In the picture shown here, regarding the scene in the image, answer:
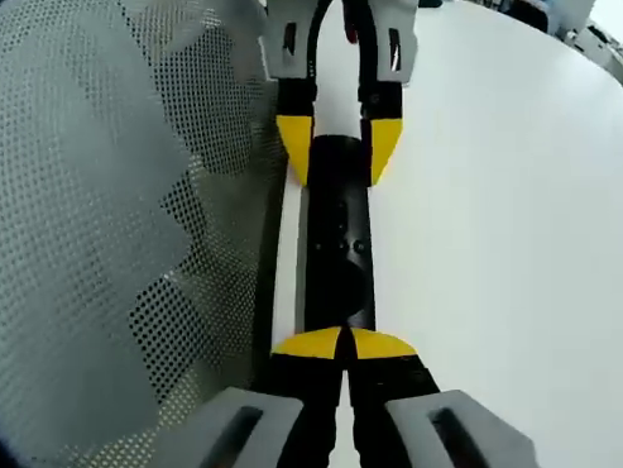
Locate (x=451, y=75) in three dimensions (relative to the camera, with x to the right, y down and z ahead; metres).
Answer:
(0.165, -0.190, 0.244)

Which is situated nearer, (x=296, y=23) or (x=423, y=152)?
(x=296, y=23)

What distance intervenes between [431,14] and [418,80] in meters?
0.28

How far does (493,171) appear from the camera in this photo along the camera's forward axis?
188mm

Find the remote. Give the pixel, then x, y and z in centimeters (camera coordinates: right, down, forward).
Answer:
(338, 239), at (1.6, 0.3, 15.7)

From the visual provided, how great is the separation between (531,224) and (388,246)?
0.13m

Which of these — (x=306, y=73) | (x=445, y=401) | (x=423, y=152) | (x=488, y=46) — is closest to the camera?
(x=445, y=401)

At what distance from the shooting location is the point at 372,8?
10.7 cm

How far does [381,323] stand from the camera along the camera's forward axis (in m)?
0.15

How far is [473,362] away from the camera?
0.441ft

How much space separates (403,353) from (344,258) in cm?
7.3

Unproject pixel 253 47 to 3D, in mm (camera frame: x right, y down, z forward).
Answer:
(-55, -154, 180)

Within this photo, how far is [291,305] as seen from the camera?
15.7 cm

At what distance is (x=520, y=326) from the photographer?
13.8cm

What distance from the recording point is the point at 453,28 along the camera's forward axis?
1.011ft

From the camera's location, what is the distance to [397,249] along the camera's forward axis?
0.17 metres

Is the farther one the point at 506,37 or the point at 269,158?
the point at 506,37

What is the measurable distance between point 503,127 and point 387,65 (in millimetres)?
179
